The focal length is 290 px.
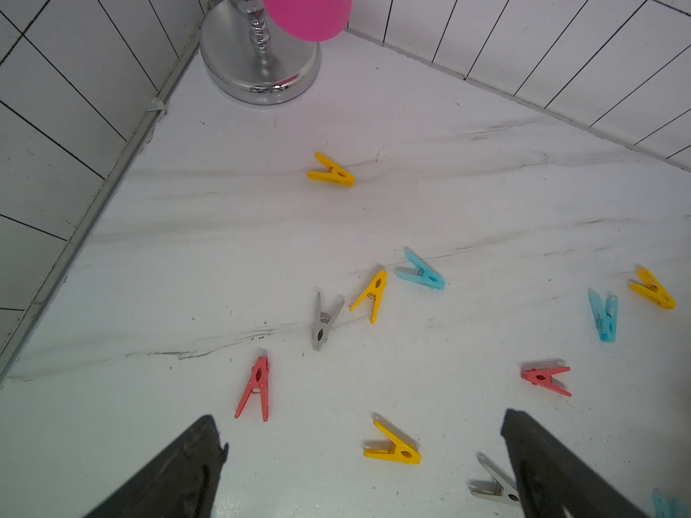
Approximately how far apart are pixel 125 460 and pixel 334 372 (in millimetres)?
202

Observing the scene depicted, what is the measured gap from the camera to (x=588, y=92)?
396mm

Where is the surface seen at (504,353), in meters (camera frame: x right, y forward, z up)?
(0.183, 0.329, -0.101)

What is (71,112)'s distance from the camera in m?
0.308

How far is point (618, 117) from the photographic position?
40.9cm

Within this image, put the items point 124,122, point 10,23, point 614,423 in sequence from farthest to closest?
point 124,122 > point 614,423 > point 10,23

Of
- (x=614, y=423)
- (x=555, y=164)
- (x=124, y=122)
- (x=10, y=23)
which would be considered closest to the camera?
(x=10, y=23)

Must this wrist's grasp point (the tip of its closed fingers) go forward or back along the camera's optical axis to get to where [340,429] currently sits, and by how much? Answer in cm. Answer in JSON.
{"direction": "forward", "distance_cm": 19.8}

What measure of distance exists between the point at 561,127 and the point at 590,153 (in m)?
0.053

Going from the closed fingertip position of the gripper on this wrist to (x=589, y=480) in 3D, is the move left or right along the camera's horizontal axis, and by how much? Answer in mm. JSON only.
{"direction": "right", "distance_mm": 53}

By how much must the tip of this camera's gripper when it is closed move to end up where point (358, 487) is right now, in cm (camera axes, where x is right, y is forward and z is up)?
(1.1, 18.7, -15.9)

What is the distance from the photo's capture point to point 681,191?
412 mm

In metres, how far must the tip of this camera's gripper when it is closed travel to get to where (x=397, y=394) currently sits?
0.233

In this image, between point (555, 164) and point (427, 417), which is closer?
point (427, 417)

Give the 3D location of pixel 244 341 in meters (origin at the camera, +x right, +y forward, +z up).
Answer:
(-0.104, 0.303, -0.080)

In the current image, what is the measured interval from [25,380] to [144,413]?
111 millimetres

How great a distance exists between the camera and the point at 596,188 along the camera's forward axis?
1.303 feet

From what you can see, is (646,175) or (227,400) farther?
(646,175)

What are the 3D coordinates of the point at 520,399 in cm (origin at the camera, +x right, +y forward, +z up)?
(19.6, 31.9, -14.6)

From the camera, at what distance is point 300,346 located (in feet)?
1.009

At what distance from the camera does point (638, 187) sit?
1.330 ft

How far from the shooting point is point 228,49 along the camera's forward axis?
36.4cm

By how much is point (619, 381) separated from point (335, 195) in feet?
1.302

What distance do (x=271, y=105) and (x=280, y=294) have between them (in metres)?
0.226

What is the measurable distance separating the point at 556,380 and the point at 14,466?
0.538 meters

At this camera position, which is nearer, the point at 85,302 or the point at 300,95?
the point at 85,302

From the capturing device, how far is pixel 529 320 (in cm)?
34.1
